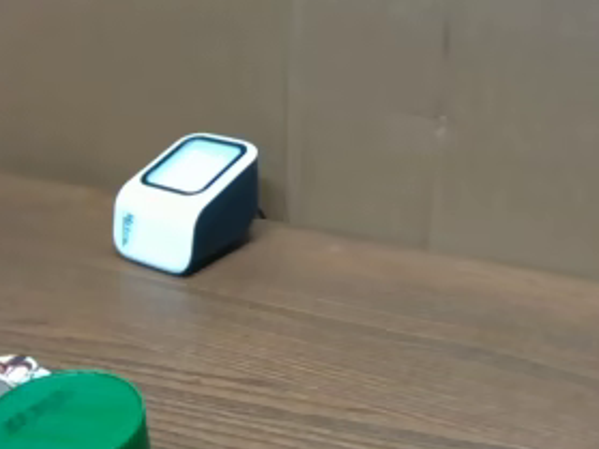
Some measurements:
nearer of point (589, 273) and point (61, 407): point (61, 407)
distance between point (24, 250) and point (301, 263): 25.1 centimeters
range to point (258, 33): 65.7 centimeters
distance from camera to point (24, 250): 63.2 centimeters
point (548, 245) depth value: 60.0 centimeters
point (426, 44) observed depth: 59.1 centimeters
